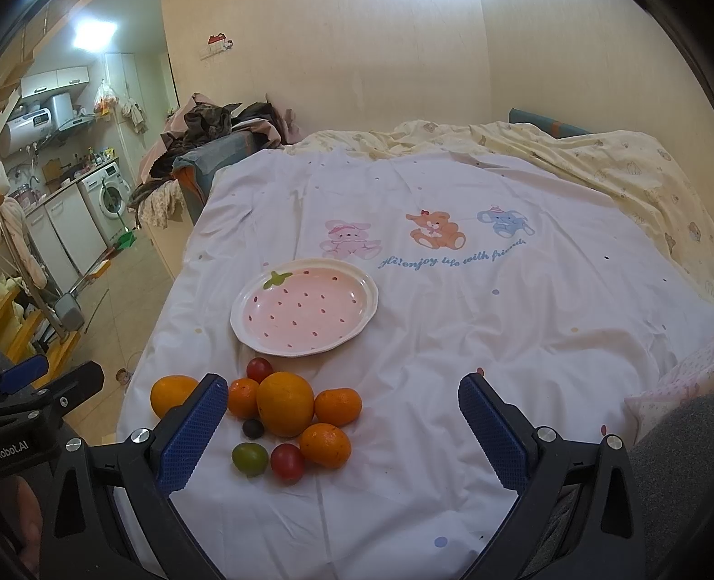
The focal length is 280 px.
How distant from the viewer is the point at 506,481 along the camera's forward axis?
6.2cm

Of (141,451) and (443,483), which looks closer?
(141,451)

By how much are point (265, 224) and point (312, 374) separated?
1.296 ft

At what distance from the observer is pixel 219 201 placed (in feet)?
1.967

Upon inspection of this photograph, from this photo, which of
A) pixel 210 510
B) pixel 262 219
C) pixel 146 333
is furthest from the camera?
pixel 146 333

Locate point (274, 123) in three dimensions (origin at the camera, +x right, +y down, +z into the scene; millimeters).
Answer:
(-423, -884, 1250)

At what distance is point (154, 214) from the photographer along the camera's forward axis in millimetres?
762

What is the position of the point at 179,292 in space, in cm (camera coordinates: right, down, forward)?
(-29.6, 0.2, 40.3)

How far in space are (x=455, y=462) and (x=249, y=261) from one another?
432 mm

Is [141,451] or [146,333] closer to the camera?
[141,451]

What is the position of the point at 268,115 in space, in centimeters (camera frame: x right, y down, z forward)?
(-44.7, -91.7, 120.7)

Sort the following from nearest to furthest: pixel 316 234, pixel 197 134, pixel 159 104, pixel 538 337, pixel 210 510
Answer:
pixel 210 510 → pixel 538 337 → pixel 316 234 → pixel 197 134 → pixel 159 104

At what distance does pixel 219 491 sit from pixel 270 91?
1.841 metres

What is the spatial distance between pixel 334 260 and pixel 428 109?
1.650 meters

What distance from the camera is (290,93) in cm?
135.8

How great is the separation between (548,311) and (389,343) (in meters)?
0.228

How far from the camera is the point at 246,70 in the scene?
1226 mm

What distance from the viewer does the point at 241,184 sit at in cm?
67.6

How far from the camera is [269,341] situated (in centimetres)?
33.9

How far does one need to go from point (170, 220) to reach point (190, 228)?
84 mm

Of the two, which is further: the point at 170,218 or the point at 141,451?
the point at 170,218

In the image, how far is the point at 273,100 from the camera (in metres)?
1.352

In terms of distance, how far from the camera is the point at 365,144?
102.9cm
